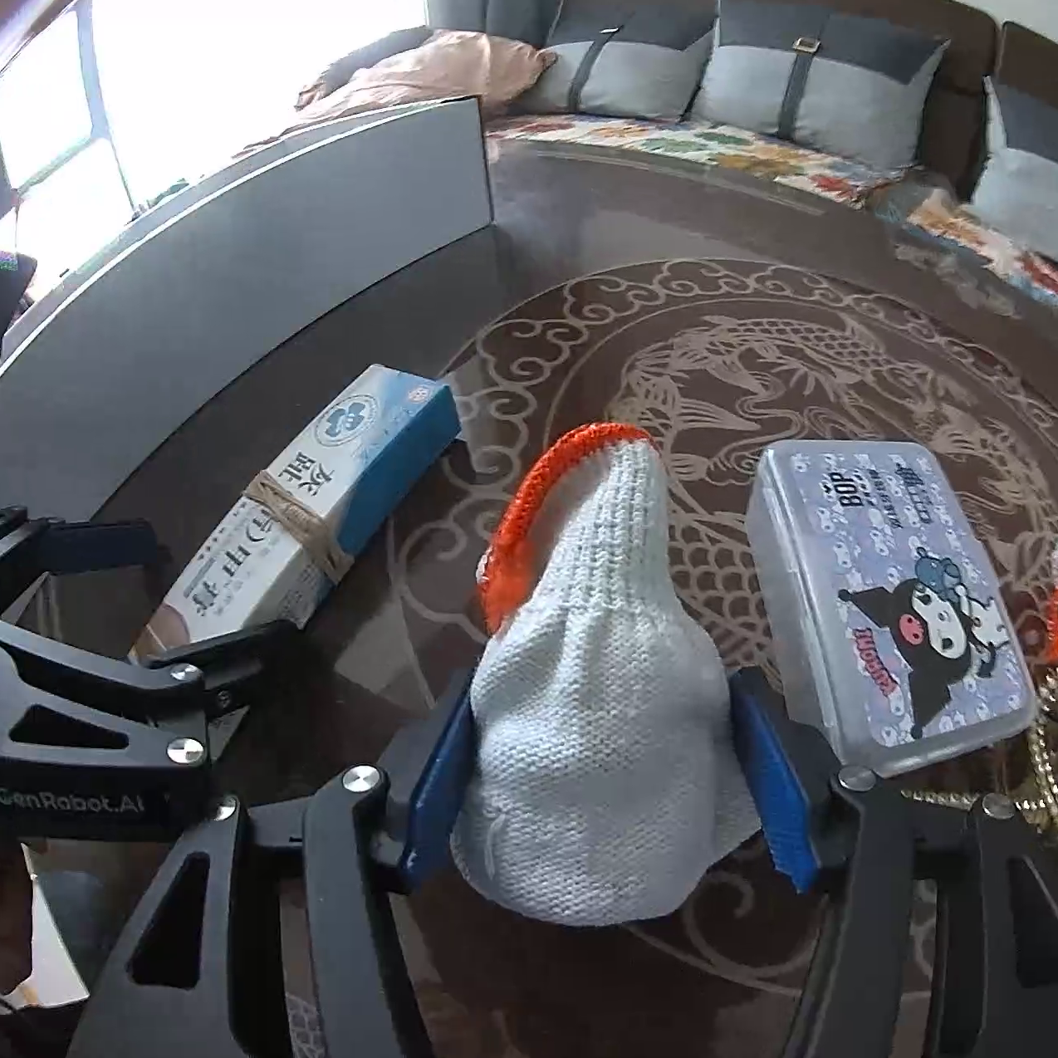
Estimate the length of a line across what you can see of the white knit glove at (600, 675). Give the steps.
Real span ≈ 5.0 cm
Edge pixels: (472, 707), (715, 648)
Apparent span = √((715 − 472)² + (707 − 648)²) = 250 px
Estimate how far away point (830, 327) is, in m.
0.22
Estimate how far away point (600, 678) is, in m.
0.09
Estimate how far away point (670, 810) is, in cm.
8.3
